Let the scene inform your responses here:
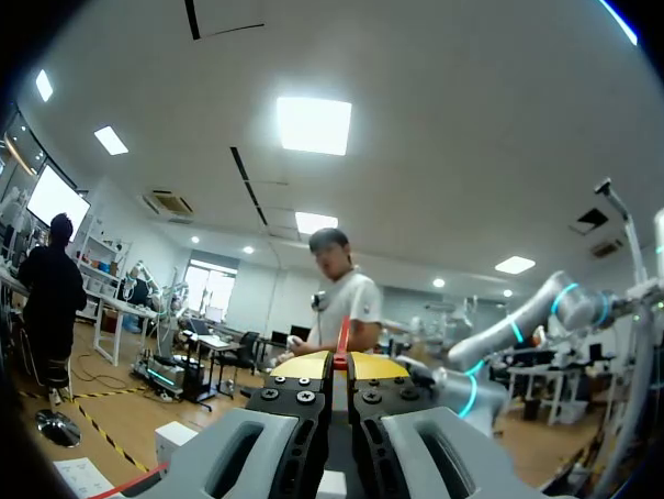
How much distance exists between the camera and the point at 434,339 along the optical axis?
2.141 meters

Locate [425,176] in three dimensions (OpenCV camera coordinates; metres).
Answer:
(0.927, -0.737, 2.119)

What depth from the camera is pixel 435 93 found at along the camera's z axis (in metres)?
1.274

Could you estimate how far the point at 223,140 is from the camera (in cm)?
198.3

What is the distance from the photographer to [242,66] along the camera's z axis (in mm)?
1223

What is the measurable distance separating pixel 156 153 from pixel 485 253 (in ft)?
16.977

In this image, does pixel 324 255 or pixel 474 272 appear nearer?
pixel 324 255

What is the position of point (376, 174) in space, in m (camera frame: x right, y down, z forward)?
(0.450, -0.763, 2.240)

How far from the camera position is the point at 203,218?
3.756 m

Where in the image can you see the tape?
(340, 337)

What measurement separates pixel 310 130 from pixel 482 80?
142.3 cm

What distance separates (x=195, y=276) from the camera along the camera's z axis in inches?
201.00

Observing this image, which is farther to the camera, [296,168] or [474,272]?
[474,272]

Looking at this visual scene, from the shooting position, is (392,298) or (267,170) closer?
(267,170)

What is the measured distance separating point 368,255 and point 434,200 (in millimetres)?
1816

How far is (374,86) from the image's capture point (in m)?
1.336

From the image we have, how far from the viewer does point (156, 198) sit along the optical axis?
3178 mm

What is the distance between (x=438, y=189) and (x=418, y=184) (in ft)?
0.791
